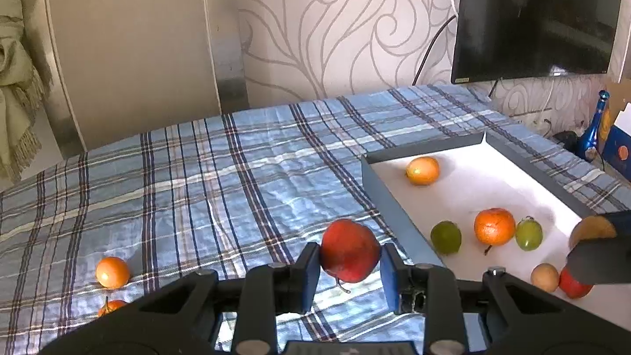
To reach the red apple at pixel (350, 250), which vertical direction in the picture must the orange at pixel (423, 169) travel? down
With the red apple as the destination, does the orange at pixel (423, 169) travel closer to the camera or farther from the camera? closer
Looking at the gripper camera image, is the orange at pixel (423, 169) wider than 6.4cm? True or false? false
